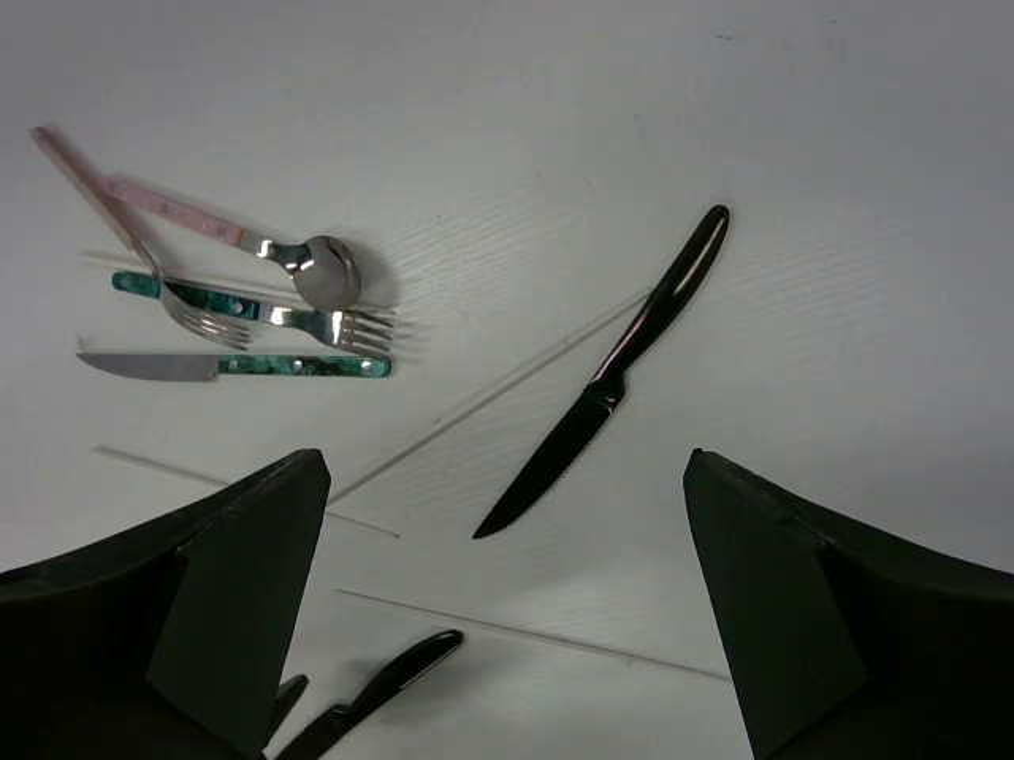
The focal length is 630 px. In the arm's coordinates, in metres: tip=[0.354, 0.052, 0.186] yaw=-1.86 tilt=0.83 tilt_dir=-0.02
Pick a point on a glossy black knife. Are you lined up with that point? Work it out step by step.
Glossy black knife: at (599, 399)
Where the gripper would land, going straight down: (605, 395)
Error right in the picture ≈ -0.003 m
Error up in the picture ≈ -0.002 m
Picture right, in the arm's axes = (cos(yaw), sin(yaw)) = (cos(-1.86), sin(-1.86)) = (-0.285, -0.958)
Picture up, in the arm's axes = (-sin(yaw), cos(yaw)) = (0.958, -0.285)
Move = error right · picture right + error up · picture up = -0.003 · (-0.285, -0.958) + (-0.002) · (0.958, -0.285) = (-0.001, 0.003) m
Target = tip + move = (0.354, 0.052) + (-0.001, 0.003) = (0.353, 0.055) m
Distance to move = √((-0.001)² + 0.003²) = 0.003 m
Lined up (within 0.02 m)? 0.003 < 0.02, so yes
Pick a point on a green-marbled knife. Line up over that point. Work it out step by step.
Green-marbled knife: at (178, 368)
Where the gripper would land, going straight down: (605, 395)
Error right in the picture ≈ -0.273 m
Error up in the picture ≈ 0.012 m
Picture right, in the arm's axes = (cos(yaw), sin(yaw)) = (cos(-1.86), sin(-1.86)) = (-0.285, -0.958)
Picture up, in the arm's axes = (-sin(yaw), cos(yaw)) = (0.958, -0.285)
Move = error right · picture right + error up · picture up = -0.273 · (-0.285, -0.958) + 0.012 · (0.958, -0.285) = (0.089, 0.258) m
Target = tip + move = (0.354, 0.052) + (0.089, 0.258) = (0.443, 0.310) m
Distance to move = √(0.089² + 0.258²) = 0.273 m
Lined up already (within 0.02 m)? 0.273 ≥ 0.02, so no
